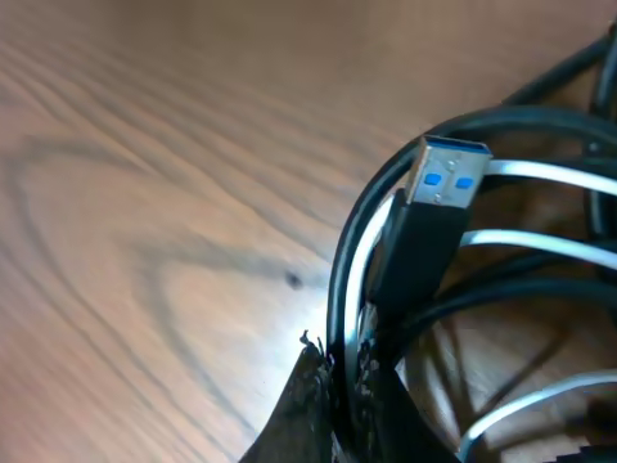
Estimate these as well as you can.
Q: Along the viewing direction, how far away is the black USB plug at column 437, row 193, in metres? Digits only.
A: 0.085
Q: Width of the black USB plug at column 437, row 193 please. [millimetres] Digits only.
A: 16
